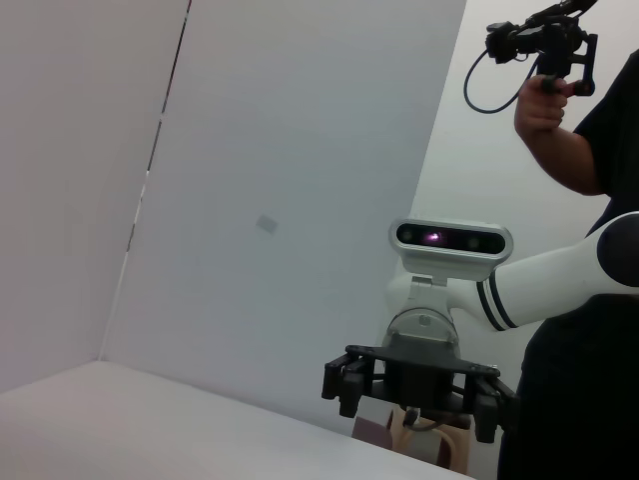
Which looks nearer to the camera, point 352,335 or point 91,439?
point 91,439

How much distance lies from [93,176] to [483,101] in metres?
1.15

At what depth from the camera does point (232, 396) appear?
91.1 centimetres

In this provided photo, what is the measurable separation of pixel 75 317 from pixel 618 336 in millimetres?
711

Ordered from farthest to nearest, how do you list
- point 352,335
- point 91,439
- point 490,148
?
1. point 490,148
2. point 352,335
3. point 91,439

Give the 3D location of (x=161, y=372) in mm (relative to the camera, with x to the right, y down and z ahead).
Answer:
(-230, 197, 929)

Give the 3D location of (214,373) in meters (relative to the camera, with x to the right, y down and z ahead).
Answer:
(-0.148, 0.196, 0.914)

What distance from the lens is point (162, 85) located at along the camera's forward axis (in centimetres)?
89.2

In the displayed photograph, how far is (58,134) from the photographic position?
0.68 metres

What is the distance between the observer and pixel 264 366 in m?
0.90

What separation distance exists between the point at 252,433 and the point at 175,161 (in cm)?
40.7

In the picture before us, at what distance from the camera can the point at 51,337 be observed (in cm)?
79.3

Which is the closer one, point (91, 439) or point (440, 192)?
point (91, 439)

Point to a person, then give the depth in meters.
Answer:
(578, 168), 0.885 meters

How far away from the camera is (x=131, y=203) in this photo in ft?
2.95

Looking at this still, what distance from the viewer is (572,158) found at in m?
0.88

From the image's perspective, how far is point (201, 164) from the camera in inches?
35.64

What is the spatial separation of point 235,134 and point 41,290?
1.120 ft
